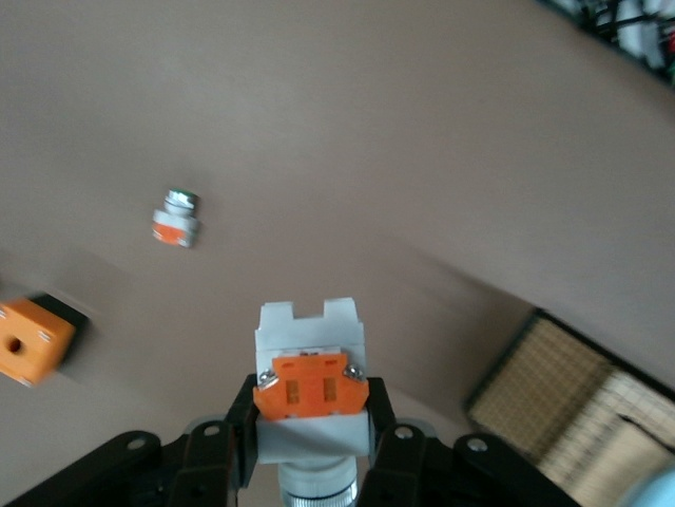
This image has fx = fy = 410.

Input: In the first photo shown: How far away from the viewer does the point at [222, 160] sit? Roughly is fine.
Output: That's 491 mm.
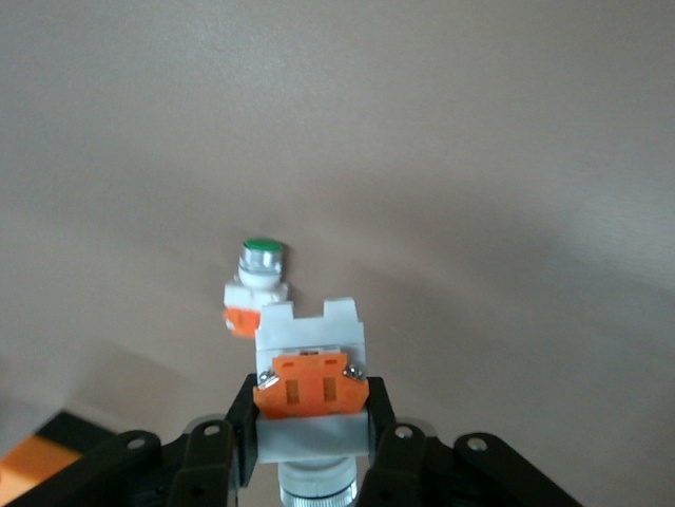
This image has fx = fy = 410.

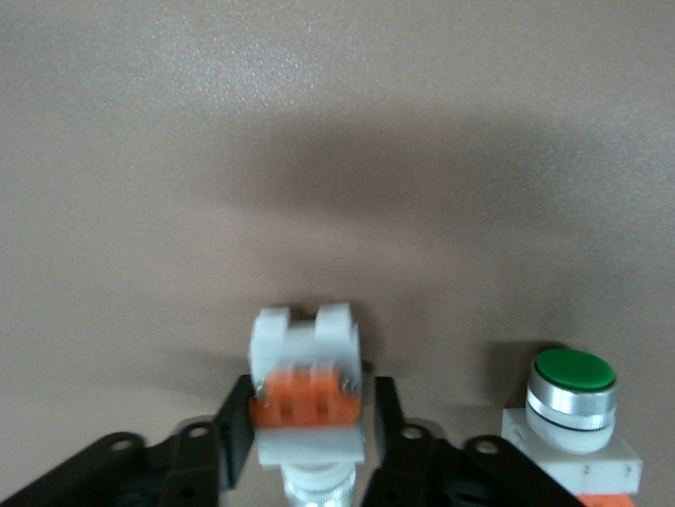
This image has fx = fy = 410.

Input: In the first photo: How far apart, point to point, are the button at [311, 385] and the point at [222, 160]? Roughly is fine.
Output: 413 mm or so.
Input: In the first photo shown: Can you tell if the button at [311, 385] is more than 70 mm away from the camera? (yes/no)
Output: yes
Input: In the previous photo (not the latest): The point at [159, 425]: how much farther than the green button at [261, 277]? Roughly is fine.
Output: Around 71 mm, I think.
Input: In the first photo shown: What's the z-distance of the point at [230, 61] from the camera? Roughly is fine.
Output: Its depth is about 473 mm.
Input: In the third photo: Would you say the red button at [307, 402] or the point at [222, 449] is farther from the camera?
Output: That's the red button at [307, 402].
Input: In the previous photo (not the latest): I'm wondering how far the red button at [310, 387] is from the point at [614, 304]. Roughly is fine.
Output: 244 mm
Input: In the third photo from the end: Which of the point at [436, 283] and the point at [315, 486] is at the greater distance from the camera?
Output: The point at [436, 283].
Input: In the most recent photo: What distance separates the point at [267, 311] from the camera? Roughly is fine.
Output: It's roughly 157 mm from the lens.
